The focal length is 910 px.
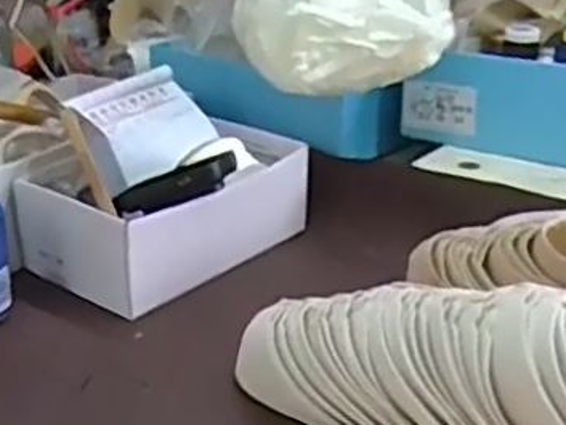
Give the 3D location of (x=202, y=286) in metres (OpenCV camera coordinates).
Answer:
(-0.074, 0.068, 0.837)

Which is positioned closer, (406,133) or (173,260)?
(173,260)

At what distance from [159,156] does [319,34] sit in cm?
20.2

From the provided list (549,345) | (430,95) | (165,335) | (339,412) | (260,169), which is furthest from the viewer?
(430,95)

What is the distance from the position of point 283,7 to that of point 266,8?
16 millimetres

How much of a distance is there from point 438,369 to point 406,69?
1.274 ft

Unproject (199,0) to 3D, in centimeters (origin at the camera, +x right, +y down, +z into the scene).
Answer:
(-10.9, -27.3, 119.0)

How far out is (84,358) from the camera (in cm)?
72.8

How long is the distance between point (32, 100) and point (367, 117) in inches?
14.60

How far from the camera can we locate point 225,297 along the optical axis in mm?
822

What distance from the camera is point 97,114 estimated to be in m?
0.91

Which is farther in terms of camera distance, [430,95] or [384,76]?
[430,95]

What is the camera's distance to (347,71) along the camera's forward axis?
85.0 centimetres

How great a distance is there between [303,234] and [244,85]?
19.6cm

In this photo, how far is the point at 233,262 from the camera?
2.842 ft

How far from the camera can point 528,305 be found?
1.771ft

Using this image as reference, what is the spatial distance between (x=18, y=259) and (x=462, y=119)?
46.6cm

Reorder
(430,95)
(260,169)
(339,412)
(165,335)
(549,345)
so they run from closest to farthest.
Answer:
1. (549,345)
2. (339,412)
3. (165,335)
4. (260,169)
5. (430,95)

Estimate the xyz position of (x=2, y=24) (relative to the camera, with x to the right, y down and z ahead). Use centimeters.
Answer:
(-32.4, -21.7, 103.9)

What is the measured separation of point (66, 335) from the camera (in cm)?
76.3

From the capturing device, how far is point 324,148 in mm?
1002

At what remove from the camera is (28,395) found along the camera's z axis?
2.210 feet

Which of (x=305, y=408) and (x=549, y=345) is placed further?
(x=305, y=408)
